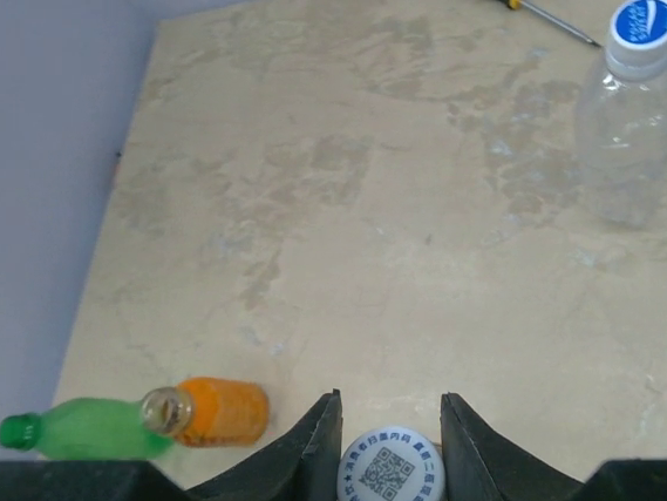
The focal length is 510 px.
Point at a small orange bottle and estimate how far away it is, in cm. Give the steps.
Pixel: (209, 411)
Edges: (142, 411), (269, 411)
Size in pixels = 269 - 142 = 127 px
Physical size ≈ 11.8 cm
Depth = focal length · physical size / size in pixels = 510 · 11.8 / 127 = 47.4 cm
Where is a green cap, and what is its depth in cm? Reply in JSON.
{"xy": [19, 431], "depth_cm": 41.6}
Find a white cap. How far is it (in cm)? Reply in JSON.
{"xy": [644, 28], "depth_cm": 23.3}
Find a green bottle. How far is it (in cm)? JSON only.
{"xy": [92, 428], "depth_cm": 45.9}
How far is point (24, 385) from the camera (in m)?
0.630
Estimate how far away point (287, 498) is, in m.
0.074
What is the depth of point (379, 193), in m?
0.521
